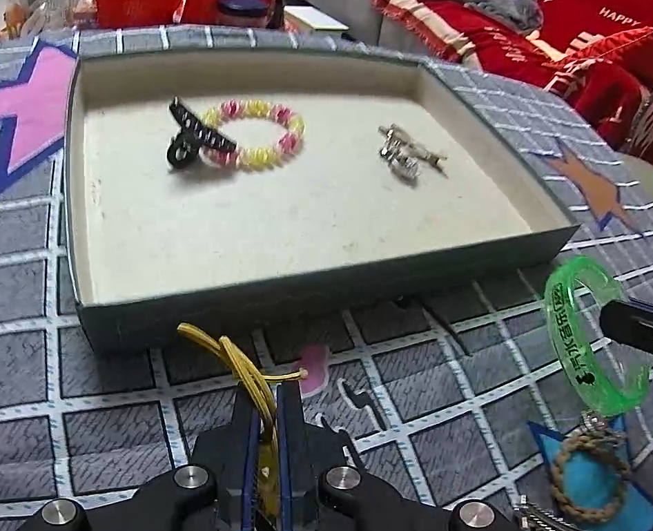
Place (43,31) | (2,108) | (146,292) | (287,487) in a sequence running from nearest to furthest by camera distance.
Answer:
1. (287,487)
2. (146,292)
3. (2,108)
4. (43,31)

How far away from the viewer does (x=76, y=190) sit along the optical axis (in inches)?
6.71

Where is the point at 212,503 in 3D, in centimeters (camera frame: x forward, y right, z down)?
(6.9, -2.0, 4.5)

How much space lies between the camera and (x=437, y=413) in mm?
174

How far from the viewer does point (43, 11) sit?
469 mm

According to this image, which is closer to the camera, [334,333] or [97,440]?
[97,440]

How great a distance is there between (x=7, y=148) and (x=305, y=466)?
258mm

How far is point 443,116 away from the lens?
1.140 feet

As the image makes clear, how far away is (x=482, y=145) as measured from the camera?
0.317 metres

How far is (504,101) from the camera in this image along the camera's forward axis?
1.505ft

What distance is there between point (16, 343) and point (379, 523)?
0.509 feet

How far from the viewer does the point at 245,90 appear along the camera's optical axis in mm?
297

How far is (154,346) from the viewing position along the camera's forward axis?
15.5 cm

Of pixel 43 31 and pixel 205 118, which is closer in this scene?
pixel 205 118

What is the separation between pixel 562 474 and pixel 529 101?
0.482m

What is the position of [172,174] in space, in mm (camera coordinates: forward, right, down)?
(221, -84, -51)

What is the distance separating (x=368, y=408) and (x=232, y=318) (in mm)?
66

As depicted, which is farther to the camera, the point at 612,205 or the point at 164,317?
the point at 612,205

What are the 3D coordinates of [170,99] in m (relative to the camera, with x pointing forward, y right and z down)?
(0.269, -0.106, -0.118)

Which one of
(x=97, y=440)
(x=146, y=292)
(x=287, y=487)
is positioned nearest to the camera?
(x=287, y=487)

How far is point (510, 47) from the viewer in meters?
1.081

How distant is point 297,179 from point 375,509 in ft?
0.659

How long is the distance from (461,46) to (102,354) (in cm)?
131.4
